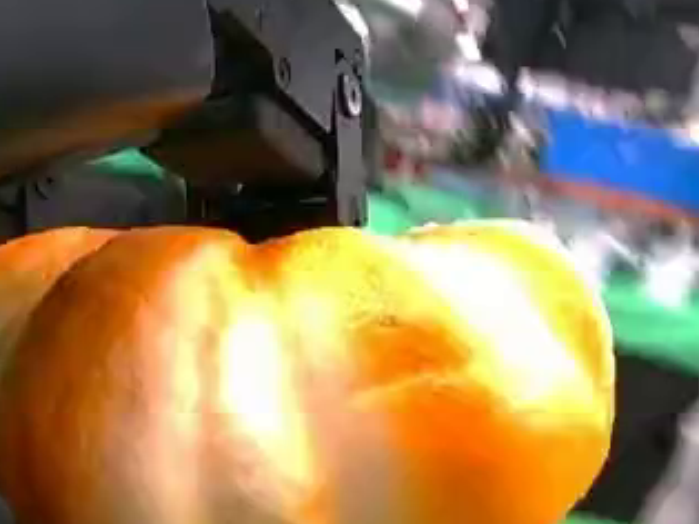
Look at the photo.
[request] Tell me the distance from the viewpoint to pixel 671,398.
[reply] approx. 968mm
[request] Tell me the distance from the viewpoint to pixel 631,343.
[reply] approx. 949mm
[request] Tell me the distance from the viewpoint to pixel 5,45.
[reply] approx. 67mm
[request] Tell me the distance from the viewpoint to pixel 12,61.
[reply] approx. 68mm
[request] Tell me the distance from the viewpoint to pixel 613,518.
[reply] approx. 989mm
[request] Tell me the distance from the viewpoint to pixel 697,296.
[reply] approx. 1040mm
